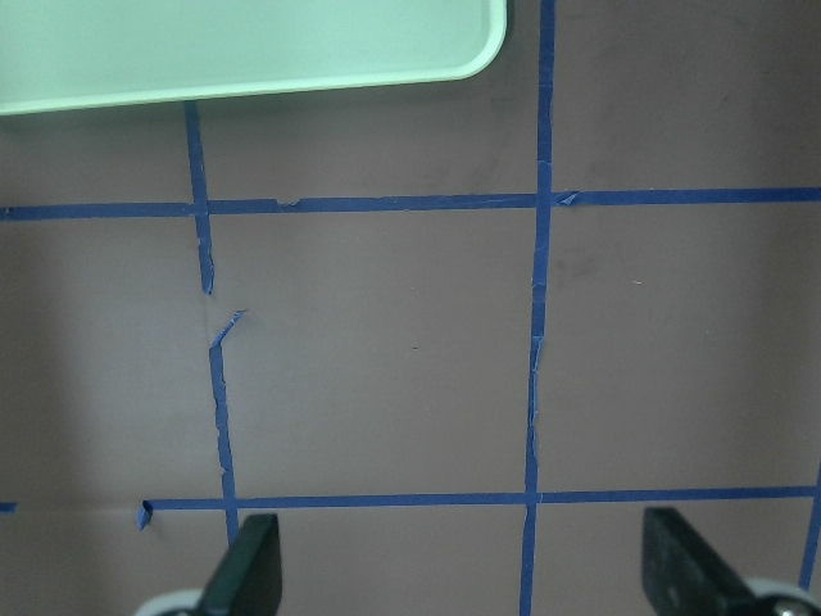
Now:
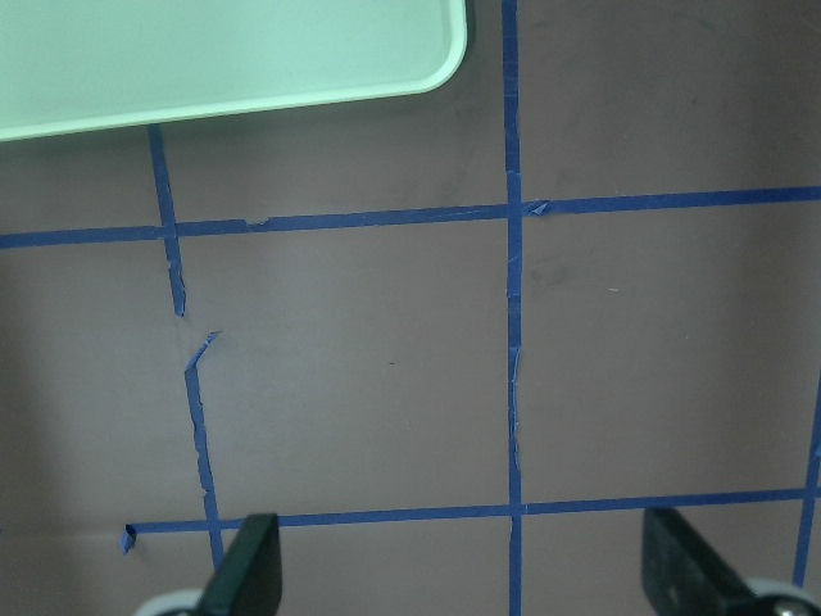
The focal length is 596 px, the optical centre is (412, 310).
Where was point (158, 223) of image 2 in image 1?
[190, 200]
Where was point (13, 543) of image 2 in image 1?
[29, 515]
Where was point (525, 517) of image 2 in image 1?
[540, 506]
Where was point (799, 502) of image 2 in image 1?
[810, 499]
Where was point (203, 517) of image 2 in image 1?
[220, 496]
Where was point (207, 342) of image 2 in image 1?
[233, 320]
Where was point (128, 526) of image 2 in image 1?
[145, 502]
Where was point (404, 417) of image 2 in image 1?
[425, 402]
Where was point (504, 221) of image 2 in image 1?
[533, 210]
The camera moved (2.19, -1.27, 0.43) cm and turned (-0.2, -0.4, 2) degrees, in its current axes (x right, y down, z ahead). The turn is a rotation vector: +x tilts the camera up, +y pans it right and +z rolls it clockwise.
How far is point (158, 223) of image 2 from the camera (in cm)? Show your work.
Match in image 1: (190, 200)
Lens distortion: small
Without the rotation = (190, 200) rotated by (0.2, 0.4, -2) degrees = (191, 206)
Disparity in x = 191 - 158 = 33 px
Pixels from centre = 191 - 412 = -221 px
Depth = (focal length · move right - pixels from centre · move ahead) / disparity = (596 · 2.19 - (-221) · 0.43) / 33 = (1305.24 - (-95.03)) / 33 = 1400.27 / 33 = 42.4 cm
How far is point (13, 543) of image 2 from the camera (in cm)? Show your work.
Match in image 1: (29, 515)
Lens distortion: small
Without the rotation = (29, 515) rotated by (0.2, 0.4, -2) degrees = (43, 525)
Disparity in x = 43 - 13 = 30 px
Pixels from centre = 43 - 412 = -369 px
Depth = (focal length · move right - pixels from centre · move ahead) / disparity = (596 · 2.19 - (-369) · 0.43) / 30 = (1305.24 - (-158.67)) / 30 = 1463.91 / 30 = 48.8 cm
